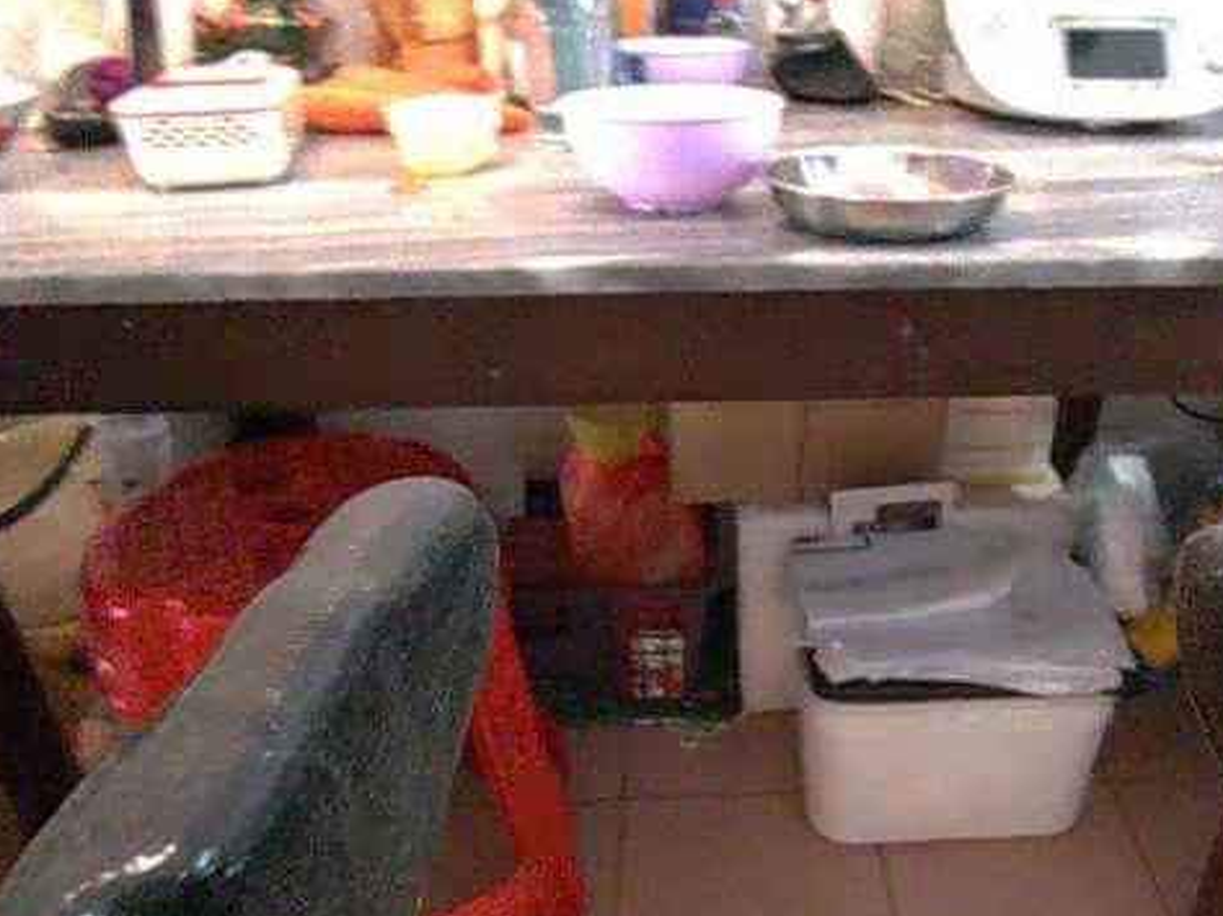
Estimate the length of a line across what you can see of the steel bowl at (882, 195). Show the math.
Physical span ≈ 12.8 cm
Opposite edges: (774, 195), (1004, 195)
Apparent span = 1004 - 774 = 230 px
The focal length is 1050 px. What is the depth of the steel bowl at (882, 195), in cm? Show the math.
Distance = focal length · physical span / apparent span = 1050 · 12.8 / 230 = 58.4 cm
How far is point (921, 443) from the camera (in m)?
1.166
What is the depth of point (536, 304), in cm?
56.6
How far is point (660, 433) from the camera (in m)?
1.192
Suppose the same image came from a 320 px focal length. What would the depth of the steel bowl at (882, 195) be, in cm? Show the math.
Distance = focal length · physical span / apparent span = 320 · 12.8 / 230 = 17.8 cm
